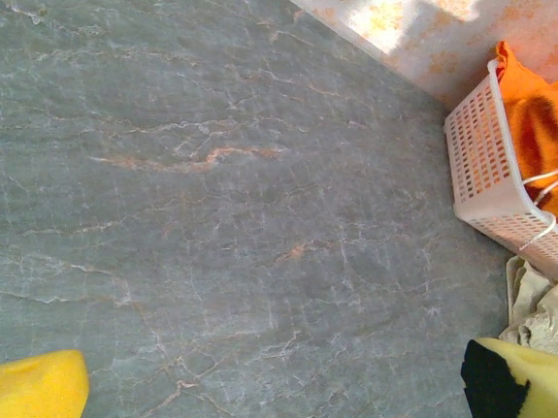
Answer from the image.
Operator: Checking: how far is the spot at pixel column 0, row 5 from my camera right now? A rough figure will do.
Robot: 26cm.
Operator: Let me know the depth of the spot at pixel column 173, row 136. A rough figure will do.
Robot: 31cm.
Operator: How far into the scene is the spot at pixel column 387, row 170, counting from the camera? A rough figure will do.
Robot: 49cm.
Operator: What's the camera's distance to the spot at pixel column 179, row 148? A rough figure will do.
Robot: 31cm.
Operator: What depth would a depth sensor at the camera report for the spot at pixel column 192, row 11? A rough figure will do.
Robot: 38cm.
Operator: Tell me the distance between the camera and the spot at pixel column 81, row 61. A rough figure will do.
Robot: 29cm.
